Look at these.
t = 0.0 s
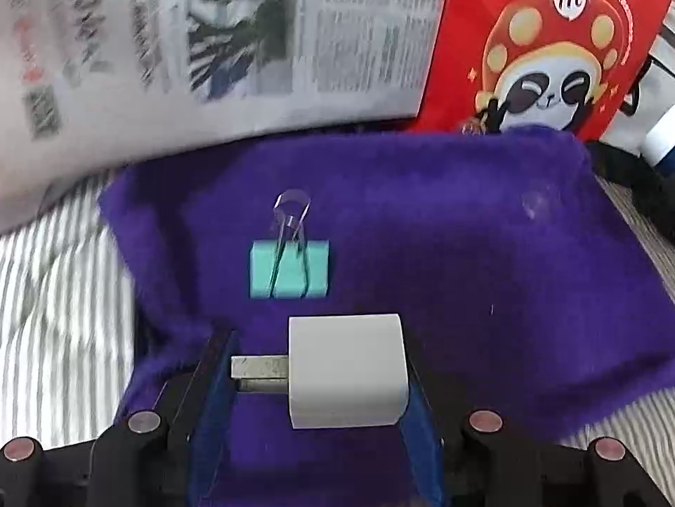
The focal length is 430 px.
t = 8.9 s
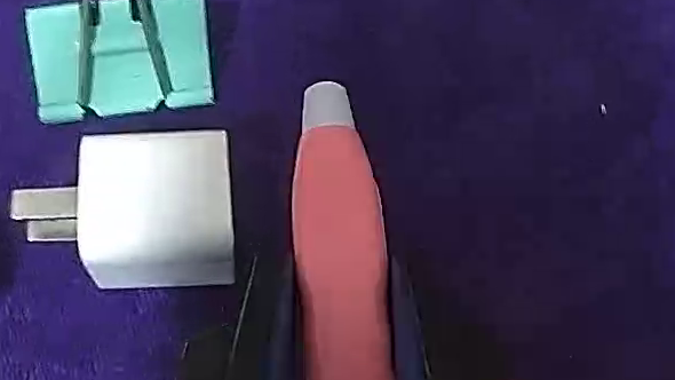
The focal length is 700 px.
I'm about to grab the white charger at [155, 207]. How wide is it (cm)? 2.9
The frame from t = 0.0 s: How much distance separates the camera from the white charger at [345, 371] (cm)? 9.5
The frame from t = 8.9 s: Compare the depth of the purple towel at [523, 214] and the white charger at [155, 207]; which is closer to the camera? white charger
